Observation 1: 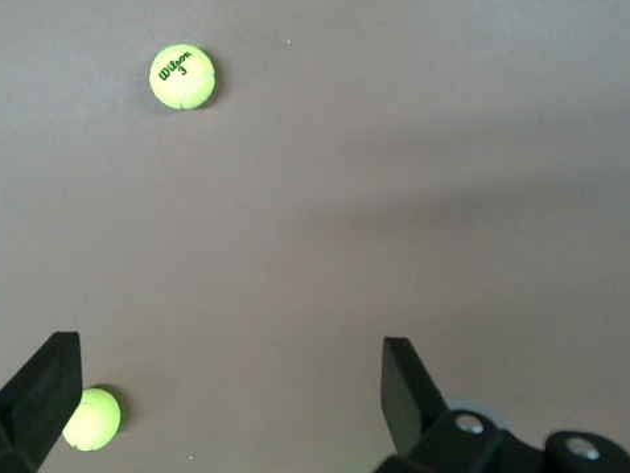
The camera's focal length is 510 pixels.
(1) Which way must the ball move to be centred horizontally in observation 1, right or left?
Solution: Right.
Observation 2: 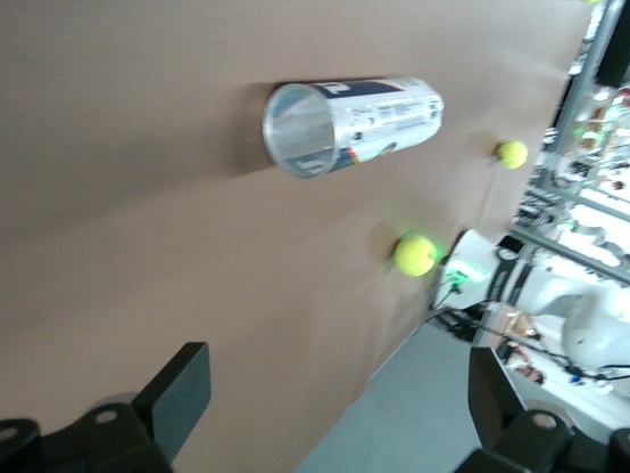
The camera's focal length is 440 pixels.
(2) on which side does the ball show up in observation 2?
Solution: Right.
